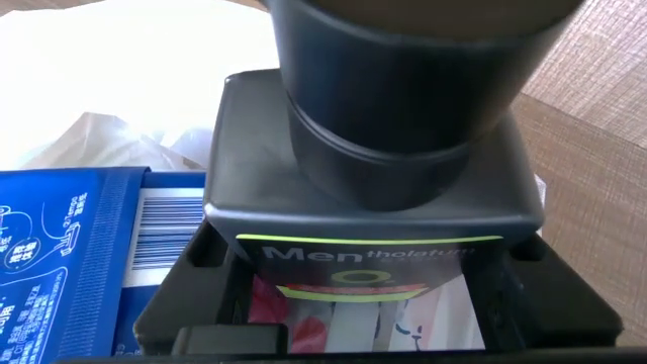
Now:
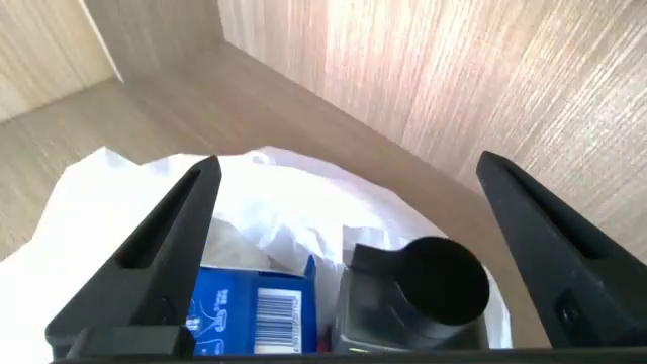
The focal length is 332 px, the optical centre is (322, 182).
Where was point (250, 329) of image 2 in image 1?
[121, 247]
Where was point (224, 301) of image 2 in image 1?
[79, 211]
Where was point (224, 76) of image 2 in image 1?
out of view
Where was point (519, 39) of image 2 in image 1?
out of view
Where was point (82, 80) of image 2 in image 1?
out of view
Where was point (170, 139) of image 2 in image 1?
hidden
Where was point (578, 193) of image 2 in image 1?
[608, 26]
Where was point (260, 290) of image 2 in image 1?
[147, 191]
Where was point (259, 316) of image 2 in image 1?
[147, 229]
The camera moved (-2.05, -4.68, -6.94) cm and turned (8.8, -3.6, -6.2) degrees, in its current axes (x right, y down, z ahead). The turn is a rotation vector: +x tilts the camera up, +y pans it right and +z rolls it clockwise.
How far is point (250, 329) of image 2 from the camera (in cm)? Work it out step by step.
Match in image 1: (121, 247)
Lens distortion: small
Corrected for the turn = (121, 247) rotated by (-8.8, 3.6, 6.2) degrees = (133, 277)
Shift in x = 133 − 250 = -117 px
Pixels from centre = 133 − 322 = -189 px
Depth = (focal length × move right − pixels from centre × move ahead) / shift = (332 × (-2.05) − (-189) × (-6.94)) / (-117) = (-680.6 − 1311.66) / (-117) = -1992.26 / (-117) = 17.0 cm
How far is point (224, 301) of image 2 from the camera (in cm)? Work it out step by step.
Match in image 1: (79, 211)
Lens distortion: small
Corrected for the turn = (79, 211) rotated by (-8.8, 3.6, 6.2) degrees = (101, 236)
Shift in x = 101 − 224 = -123 px
Pixels from centre = 101 − 322 = -221 px
Depth = (focal length × move right − pixels from centre × move ahead) / shift = (332 × (-2.05) − (-221) × (-6.94)) / (-123) = (-680.6 − 1533.74) / (-123) = -2214.34 / (-123) = 18.0 cm
